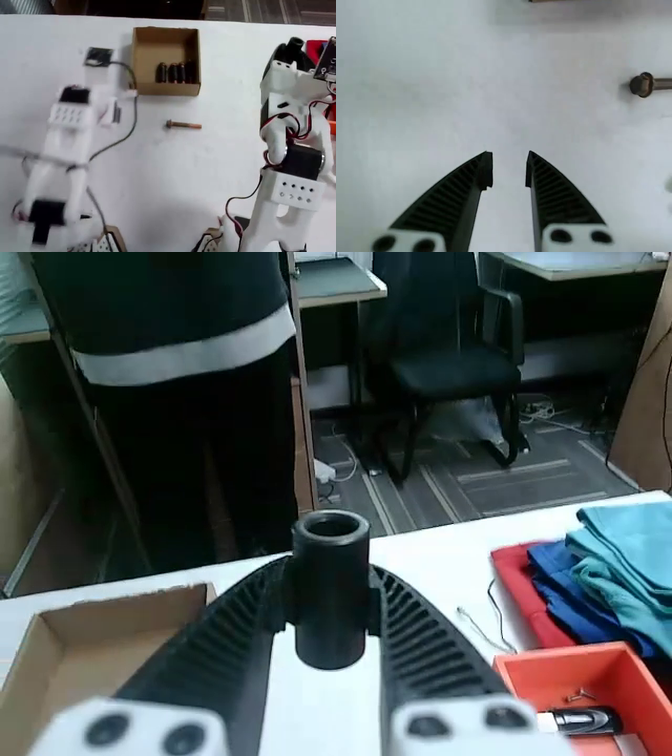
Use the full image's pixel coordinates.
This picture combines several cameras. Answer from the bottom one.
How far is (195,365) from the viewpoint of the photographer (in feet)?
2.531

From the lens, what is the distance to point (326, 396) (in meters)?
1.938

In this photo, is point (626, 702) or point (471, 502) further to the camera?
point (471, 502)

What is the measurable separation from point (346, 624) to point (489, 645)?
0.307 meters

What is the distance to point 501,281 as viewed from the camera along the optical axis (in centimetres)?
172.4

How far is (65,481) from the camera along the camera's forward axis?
146.3 cm

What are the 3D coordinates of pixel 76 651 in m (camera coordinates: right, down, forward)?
(-0.244, 0.133, 0.429)

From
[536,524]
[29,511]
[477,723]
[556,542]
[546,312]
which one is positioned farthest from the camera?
[546,312]

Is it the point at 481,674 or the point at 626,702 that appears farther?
the point at 626,702

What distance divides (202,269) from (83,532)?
3.713 feet

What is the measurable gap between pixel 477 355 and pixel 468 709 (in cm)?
169.1

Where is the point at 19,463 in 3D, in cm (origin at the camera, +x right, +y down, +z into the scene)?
(-85.3, -10.6, 123.9)

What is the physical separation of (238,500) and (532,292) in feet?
4.669

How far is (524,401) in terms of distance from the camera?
2028 millimetres

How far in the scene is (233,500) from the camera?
1.011 meters

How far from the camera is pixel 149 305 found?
70.7 centimetres

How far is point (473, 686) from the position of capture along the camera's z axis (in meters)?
0.087

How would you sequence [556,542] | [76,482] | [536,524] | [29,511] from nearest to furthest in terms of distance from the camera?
[556,542], [536,524], [29,511], [76,482]

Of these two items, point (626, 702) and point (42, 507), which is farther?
point (42, 507)

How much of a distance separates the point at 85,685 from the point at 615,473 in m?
1.725

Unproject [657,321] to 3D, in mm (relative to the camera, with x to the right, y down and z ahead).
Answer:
(950, -559, 1440)

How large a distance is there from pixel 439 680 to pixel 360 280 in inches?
58.71

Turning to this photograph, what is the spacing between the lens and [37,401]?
1398 millimetres
